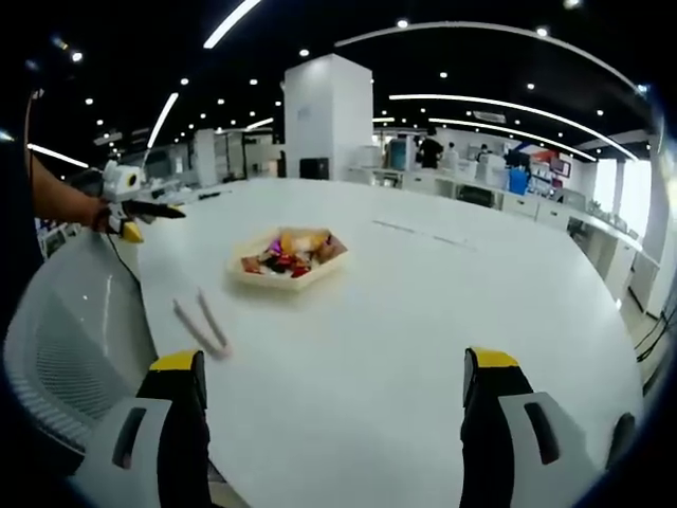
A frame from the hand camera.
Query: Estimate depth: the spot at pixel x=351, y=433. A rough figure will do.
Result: Its depth is about 5 inches.
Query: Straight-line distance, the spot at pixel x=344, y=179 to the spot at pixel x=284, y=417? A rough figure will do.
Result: Best guess: 128 inches.
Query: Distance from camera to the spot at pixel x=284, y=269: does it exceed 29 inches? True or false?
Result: false
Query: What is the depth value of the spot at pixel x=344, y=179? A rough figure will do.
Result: About 123 inches from the camera.
